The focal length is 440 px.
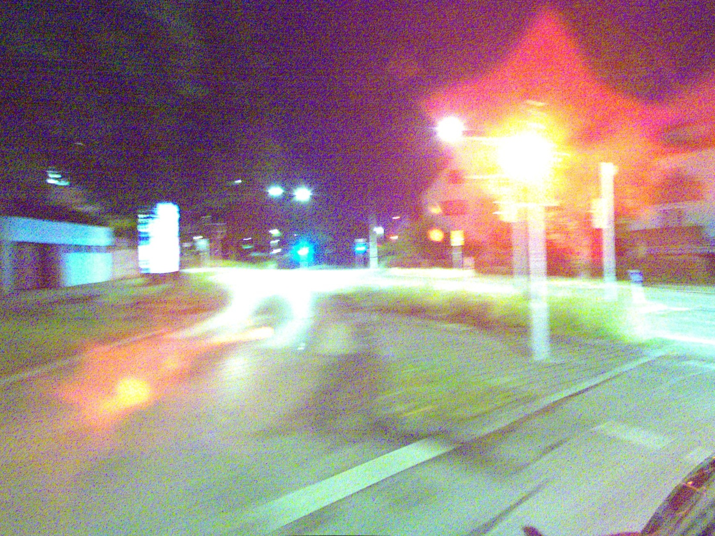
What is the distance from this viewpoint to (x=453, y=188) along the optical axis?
1652 inches

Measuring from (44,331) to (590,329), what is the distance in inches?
367

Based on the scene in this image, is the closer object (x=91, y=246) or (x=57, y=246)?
(x=57, y=246)

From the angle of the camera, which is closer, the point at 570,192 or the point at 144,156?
the point at 144,156

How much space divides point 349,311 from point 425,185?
32445 millimetres

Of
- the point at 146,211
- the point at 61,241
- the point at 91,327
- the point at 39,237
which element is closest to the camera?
the point at 91,327

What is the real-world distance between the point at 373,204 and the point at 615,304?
51897mm

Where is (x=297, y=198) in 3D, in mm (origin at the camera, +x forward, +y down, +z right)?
(66270, -10107, -9036)

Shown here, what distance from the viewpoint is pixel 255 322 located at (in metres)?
10.1

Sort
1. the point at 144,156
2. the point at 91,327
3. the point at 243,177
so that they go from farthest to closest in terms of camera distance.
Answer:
the point at 243,177, the point at 144,156, the point at 91,327

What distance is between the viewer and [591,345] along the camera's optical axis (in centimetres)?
798

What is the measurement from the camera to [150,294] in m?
13.7

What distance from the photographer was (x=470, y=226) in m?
41.8

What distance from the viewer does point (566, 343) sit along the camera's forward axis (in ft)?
26.5

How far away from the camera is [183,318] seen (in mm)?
10507

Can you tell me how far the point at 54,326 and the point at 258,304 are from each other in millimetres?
6909

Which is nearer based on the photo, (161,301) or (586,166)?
(161,301)

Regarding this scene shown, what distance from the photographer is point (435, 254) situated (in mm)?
42468

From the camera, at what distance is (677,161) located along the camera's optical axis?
3061 cm

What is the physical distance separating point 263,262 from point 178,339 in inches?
2630

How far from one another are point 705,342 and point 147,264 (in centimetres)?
2126

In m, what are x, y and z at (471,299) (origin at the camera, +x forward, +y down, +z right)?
(10.83, 0.72, 2.73)

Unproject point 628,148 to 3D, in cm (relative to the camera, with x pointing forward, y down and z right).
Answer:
(2053, -517, 1220)
